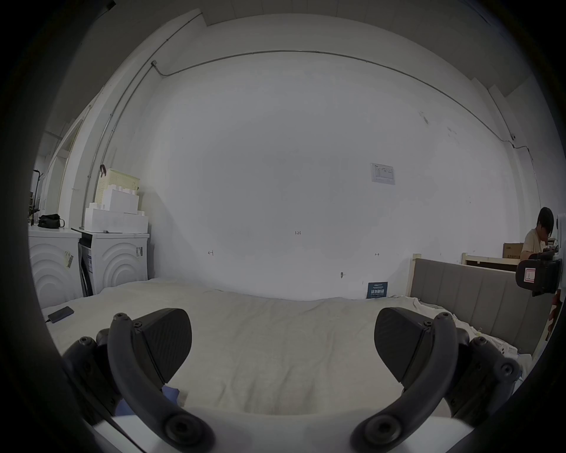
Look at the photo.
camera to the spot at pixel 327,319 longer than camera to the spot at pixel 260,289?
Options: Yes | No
No
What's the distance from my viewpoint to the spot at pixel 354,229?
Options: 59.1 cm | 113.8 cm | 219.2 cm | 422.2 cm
113.8 cm
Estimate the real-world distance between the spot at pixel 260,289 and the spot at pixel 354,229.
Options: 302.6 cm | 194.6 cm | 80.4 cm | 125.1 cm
80.4 cm
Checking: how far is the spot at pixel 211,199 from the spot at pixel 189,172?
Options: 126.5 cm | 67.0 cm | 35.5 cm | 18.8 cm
35.5 cm
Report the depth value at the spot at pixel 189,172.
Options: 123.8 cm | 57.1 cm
123.8 cm
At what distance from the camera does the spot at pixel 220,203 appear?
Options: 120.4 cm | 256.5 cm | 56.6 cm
120.4 cm
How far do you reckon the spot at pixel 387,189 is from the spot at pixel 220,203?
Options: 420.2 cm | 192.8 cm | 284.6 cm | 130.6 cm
130.6 cm
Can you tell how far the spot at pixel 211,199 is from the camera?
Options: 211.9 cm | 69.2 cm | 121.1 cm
121.1 cm
